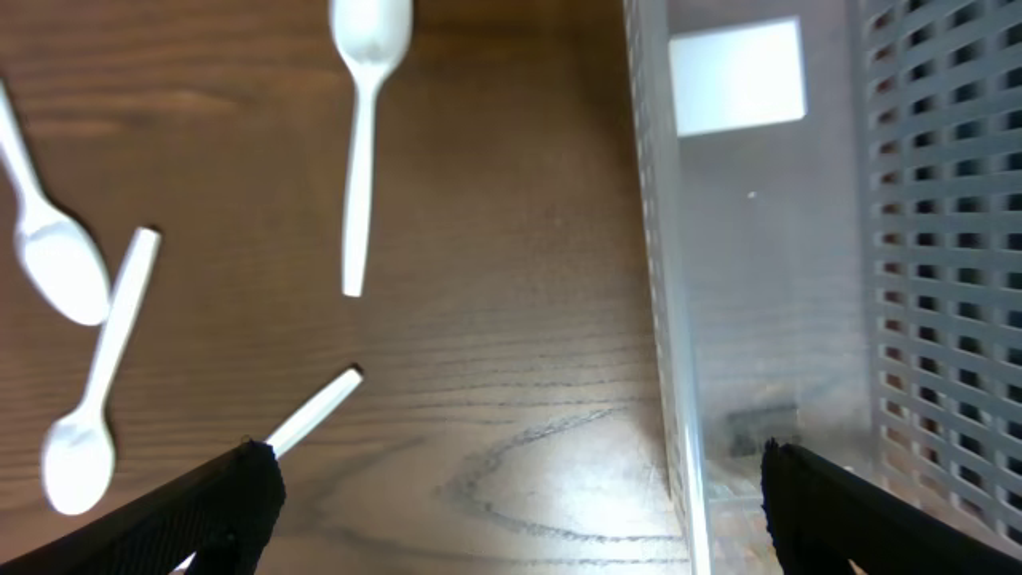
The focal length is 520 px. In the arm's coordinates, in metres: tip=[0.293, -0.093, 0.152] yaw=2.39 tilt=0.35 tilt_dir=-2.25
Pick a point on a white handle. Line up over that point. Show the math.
White handle: pixel (360, 150)
Spot straight below the gripper: (520, 319)
Error right in the image ≈ -0.081 m
Error up in the image ≈ 0.083 m
Image right, in the arm's axes = (cos(yaw), sin(yaw)) = (cos(2.39), sin(2.39)) = (-0.731, 0.683)
Image up, in the arm's axes = (-sin(yaw), cos(yaw)) = (-0.683, -0.731)
Move = error right × image right + error up × image up = -0.081 × (-0.731, 0.683) + 0.083 × (-0.683, -0.731) = (0.003, -0.116) m
Target = tip + move = (0.293, -0.093) + (0.003, -0.116) = (0.296, -0.209) m
Distance to move = √(0.003² + (-0.116)²) = 0.116 m
Lined up to begin with (within 0.02 m)? 0.116 ≥ 0.02, so no
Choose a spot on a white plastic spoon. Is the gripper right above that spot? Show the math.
White plastic spoon: pixel (75, 446)
Spot straight below the gripper: (520, 319)
Error right in the image ≈ -0.240 m
Error up in the image ≈ -0.074 m
Image right, in the arm's axes = (cos(yaw), sin(yaw)) = (cos(2.39), sin(2.39)) = (-0.731, 0.683)
Image up, in the arm's axes = (-sin(yaw), cos(yaw)) = (-0.683, -0.731)
Move = error right × image right + error up × image up = -0.240 × (-0.731, 0.683) + (-0.074) × (-0.683, -0.731) = (0.226, -0.110) m
Target = tip + move = (0.293, -0.093) + (0.226, -0.110) = (0.519, -0.203) m
Distance to move = √(0.226² + (-0.110)²) = 0.251 m
Lined up (within 0.02 m)? 0.251 ≥ 0.02, so no
